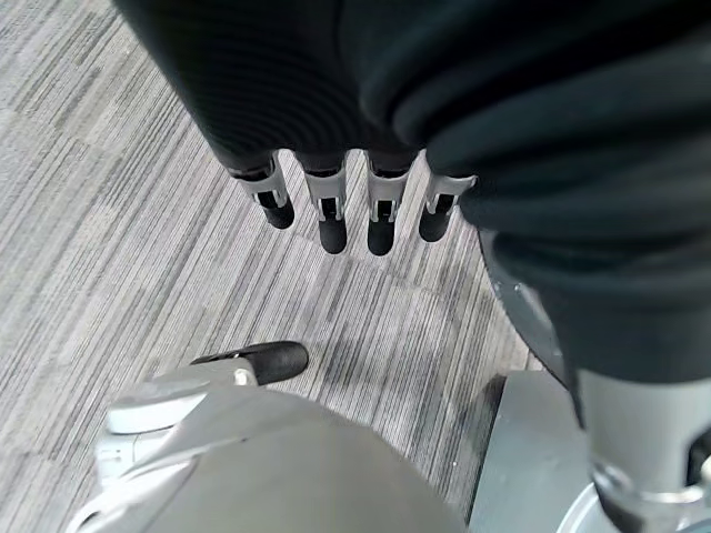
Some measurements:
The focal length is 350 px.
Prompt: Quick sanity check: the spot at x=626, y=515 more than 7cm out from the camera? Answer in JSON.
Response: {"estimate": true}

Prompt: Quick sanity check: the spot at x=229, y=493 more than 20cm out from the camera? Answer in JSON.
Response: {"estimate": false}

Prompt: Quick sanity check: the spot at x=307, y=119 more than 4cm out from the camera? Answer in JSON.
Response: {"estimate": true}

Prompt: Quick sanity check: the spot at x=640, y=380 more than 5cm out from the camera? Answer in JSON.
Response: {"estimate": true}

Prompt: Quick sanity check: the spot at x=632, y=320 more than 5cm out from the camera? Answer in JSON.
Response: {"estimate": true}

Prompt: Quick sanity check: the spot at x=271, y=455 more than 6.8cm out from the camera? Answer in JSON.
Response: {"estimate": true}

